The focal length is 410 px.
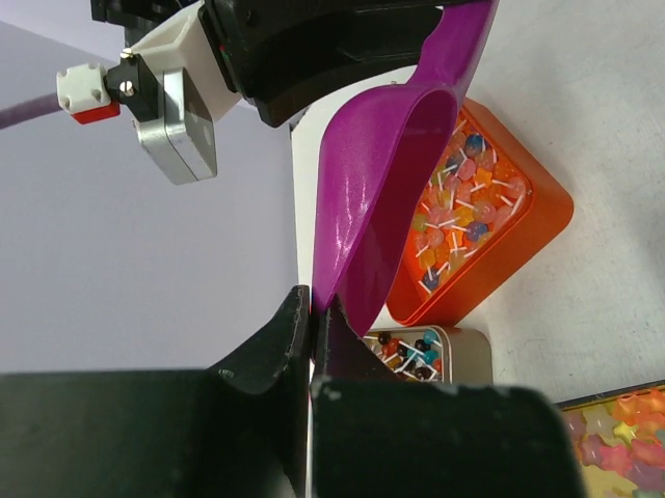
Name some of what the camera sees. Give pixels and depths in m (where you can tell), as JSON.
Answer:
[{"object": "orange tray", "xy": [462, 208], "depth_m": 0.419}, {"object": "bowl", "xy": [384, 176]}]

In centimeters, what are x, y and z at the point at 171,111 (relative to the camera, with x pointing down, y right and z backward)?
(-6.2, -6.9, -17.6)

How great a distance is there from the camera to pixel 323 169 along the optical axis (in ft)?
0.487

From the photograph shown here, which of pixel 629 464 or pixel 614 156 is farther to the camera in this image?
pixel 614 156

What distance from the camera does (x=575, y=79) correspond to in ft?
1.122

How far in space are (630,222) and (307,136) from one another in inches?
24.23

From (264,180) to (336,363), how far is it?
76.1 cm

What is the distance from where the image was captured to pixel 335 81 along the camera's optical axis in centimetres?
22.1

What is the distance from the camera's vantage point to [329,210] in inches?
5.45

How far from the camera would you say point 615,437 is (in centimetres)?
26.5

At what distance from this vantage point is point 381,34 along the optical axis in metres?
0.210

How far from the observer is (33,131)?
23.83 inches

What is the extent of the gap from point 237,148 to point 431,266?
1.694ft

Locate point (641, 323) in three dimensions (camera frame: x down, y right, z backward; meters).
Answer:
(0.047, 0.211, -0.273)

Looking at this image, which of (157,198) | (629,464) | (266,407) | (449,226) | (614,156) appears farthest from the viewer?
(157,198)

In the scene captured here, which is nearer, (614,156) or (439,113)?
(439,113)

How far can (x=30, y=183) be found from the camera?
0.574m

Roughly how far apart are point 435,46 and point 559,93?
0.780 ft
